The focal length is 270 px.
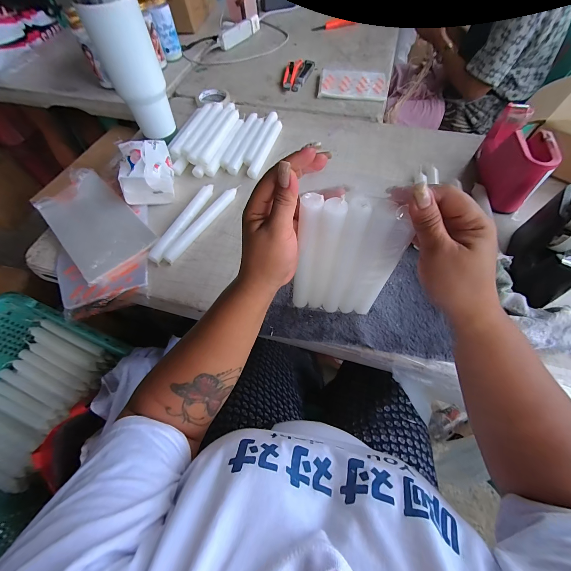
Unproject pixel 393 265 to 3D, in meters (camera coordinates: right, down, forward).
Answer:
(0.118, -0.022, 0.297)

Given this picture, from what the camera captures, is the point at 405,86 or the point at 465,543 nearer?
the point at 465,543

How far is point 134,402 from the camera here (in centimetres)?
28.1

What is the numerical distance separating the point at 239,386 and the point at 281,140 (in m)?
0.562

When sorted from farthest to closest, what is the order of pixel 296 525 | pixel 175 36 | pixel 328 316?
1. pixel 175 36
2. pixel 328 316
3. pixel 296 525

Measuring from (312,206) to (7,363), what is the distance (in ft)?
2.756

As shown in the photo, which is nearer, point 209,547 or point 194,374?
point 209,547

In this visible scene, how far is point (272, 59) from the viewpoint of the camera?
82.9 cm

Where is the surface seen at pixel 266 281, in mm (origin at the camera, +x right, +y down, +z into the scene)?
(-17, -4, 247)

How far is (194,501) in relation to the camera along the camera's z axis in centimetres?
19.2

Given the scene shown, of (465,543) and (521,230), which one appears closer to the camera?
(465,543)

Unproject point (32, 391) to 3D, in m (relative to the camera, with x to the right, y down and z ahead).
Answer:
(-0.623, 0.262, 0.641)

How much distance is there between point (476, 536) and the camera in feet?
0.675

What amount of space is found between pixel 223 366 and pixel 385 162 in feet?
1.842

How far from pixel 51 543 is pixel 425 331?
42.9 cm

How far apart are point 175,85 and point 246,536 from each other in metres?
1.036

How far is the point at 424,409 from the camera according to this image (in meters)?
0.511

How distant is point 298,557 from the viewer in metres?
0.158

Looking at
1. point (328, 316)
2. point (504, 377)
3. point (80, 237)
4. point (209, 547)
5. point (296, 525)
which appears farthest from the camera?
point (80, 237)

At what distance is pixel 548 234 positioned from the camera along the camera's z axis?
15.45 inches

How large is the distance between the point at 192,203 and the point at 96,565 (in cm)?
48.6

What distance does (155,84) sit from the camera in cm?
54.0

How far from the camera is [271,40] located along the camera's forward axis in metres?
0.908
